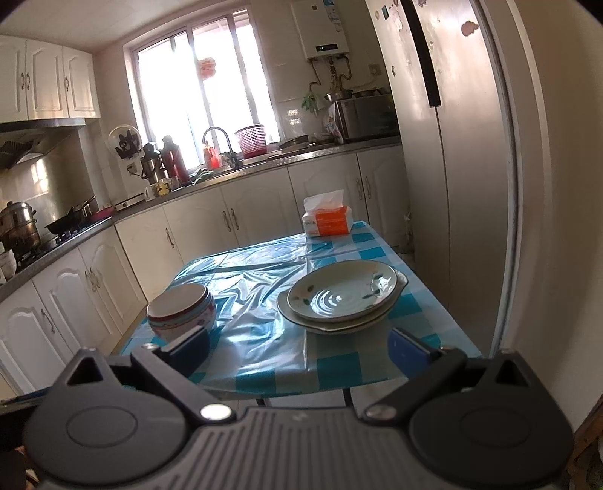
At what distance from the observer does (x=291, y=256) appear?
2.070 ft

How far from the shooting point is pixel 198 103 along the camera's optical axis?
1678mm

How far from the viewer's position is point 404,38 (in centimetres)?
65.3

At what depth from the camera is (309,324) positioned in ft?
1.052

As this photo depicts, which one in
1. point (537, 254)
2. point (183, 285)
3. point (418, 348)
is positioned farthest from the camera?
point (183, 285)

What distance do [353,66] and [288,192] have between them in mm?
1062

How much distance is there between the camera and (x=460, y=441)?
4.2 cm

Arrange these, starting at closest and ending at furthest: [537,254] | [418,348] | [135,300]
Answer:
[418,348] < [537,254] < [135,300]

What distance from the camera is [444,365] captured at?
74 millimetres

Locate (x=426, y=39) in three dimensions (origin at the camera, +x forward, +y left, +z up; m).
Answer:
(0.543, -0.343, 0.630)

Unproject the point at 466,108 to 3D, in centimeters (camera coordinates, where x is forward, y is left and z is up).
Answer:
(52.7, -39.9, 38.1)

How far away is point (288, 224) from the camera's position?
1.488 meters

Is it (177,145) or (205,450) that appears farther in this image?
(177,145)

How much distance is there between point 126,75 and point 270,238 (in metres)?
1.667

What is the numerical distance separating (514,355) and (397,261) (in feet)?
1.446

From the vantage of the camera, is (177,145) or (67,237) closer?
(67,237)

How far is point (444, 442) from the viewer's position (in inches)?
1.68

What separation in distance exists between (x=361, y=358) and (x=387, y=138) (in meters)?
1.360

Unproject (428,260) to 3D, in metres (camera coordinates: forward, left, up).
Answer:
(1.099, -0.523, 0.015)

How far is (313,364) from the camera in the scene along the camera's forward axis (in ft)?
0.978

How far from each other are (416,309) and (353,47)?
75.71 inches

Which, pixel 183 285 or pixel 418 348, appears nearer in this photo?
pixel 418 348

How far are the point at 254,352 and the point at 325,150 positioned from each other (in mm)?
1233
